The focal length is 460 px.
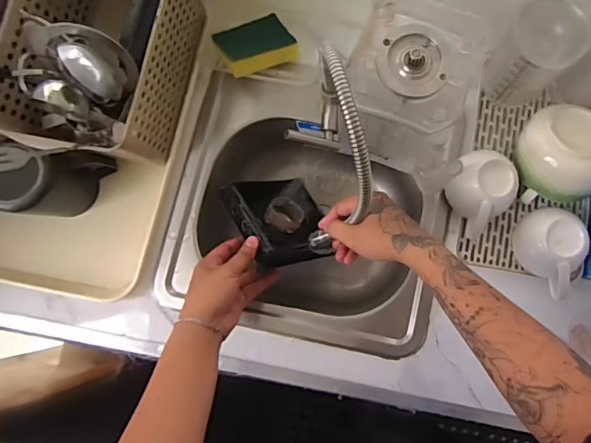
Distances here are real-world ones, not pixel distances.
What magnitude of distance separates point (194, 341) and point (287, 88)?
0.379 metres

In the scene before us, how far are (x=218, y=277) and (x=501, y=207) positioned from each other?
35.7 cm

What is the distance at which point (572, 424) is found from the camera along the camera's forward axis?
0.365 m

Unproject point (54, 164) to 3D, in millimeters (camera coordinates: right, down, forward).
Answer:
(-277, -68, 596)

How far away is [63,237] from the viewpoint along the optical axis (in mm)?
692

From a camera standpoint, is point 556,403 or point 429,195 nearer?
point 556,403

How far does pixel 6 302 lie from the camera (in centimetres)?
68.6

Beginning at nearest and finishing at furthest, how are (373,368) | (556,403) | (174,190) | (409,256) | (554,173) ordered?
(556,403) < (409,256) < (554,173) < (373,368) < (174,190)

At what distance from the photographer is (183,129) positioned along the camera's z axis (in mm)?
683

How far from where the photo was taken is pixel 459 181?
0.569 meters

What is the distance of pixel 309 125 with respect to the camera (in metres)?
0.687

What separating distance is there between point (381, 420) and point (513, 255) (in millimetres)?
302

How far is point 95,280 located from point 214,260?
0.609ft

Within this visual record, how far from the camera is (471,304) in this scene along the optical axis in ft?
1.416

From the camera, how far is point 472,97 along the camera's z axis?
0.612m

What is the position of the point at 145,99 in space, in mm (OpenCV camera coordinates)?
(-174, -147, 585)

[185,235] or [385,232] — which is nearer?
[385,232]

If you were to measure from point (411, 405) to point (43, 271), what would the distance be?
529mm

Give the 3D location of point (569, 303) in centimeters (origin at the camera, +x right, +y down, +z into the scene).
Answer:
(36.7, 11.0, 57.3)

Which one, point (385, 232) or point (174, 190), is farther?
point (174, 190)

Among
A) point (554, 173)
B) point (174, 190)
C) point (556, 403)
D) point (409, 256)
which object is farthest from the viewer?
point (174, 190)

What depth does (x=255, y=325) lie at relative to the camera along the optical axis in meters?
0.660

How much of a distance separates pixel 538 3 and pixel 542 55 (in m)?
0.061
